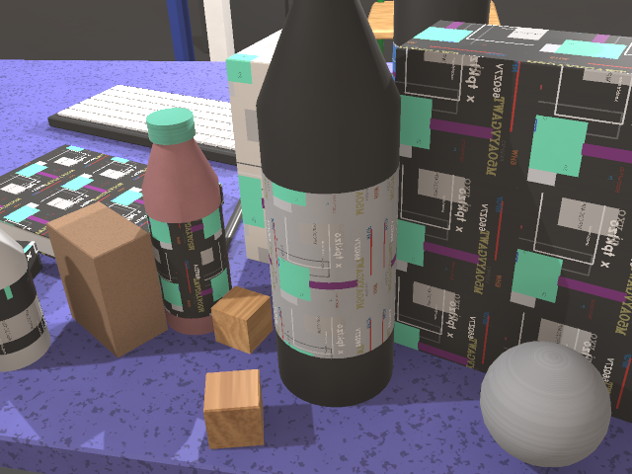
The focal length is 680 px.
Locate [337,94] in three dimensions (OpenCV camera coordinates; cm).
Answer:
(1.0, -6.8, 32.4)

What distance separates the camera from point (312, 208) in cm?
35.1

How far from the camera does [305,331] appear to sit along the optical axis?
397 millimetres

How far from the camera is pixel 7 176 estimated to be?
67.6 centimetres

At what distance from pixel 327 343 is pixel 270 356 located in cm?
8.1

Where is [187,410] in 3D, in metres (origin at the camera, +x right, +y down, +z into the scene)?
(-0.081, 0.109, 0.425)

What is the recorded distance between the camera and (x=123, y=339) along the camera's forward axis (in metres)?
0.466

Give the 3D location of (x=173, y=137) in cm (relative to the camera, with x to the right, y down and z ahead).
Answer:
(-8.9, -6.2, 41.9)

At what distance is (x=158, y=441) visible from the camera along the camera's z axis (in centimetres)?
40.4

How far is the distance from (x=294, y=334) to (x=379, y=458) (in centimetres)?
8.5

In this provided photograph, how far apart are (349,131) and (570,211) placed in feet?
0.418

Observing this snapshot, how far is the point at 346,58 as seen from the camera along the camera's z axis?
0.323 metres

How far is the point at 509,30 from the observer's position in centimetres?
38.7

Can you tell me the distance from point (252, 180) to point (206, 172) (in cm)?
8.7

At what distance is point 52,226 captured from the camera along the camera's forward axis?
0.461 m

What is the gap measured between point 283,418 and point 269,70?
8.22 inches

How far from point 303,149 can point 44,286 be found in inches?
12.30

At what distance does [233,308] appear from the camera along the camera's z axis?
18.28 inches
